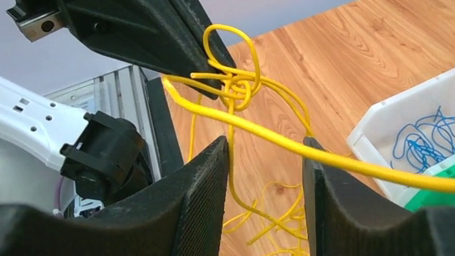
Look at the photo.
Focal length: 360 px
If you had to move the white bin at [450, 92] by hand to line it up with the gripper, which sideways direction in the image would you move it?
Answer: left
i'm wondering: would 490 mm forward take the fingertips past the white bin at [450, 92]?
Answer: yes
